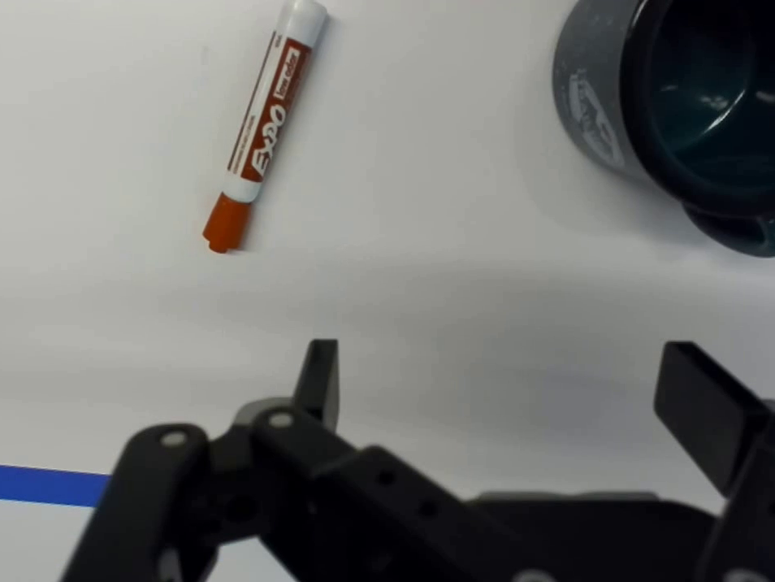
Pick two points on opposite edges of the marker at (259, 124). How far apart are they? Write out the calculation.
Physical size ~ 1.8 cm
Edges: (243, 118), (280, 132)
Apparent size = sqrt((280 - 243)**2 + (132 - 118)**2) = 40 px
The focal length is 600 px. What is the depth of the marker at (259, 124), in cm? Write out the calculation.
Distance = focal length * physical size / apparent size = 600 * 1.8 / 40 = 27.0 cm
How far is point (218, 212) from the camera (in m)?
0.285
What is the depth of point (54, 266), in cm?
29.9
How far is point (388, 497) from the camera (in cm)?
8.7
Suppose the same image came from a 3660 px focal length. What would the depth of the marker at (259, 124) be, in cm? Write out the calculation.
Distance = focal length * physical size / apparent size = 3660 * 1.8 / 40 = 164.7 cm
